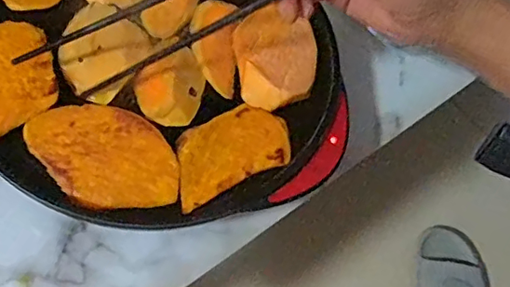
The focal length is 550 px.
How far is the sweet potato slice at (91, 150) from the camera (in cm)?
36.7
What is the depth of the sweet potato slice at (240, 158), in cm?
38.4
